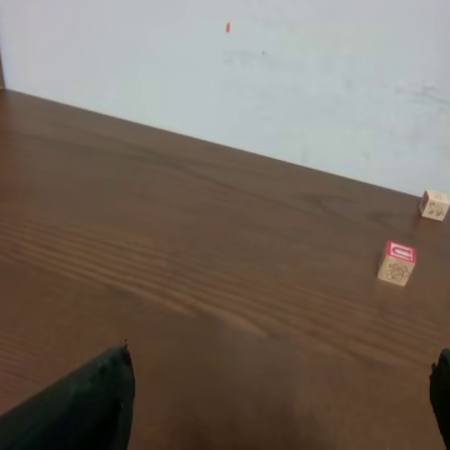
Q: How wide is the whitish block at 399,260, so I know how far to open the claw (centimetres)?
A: 3.1 cm.
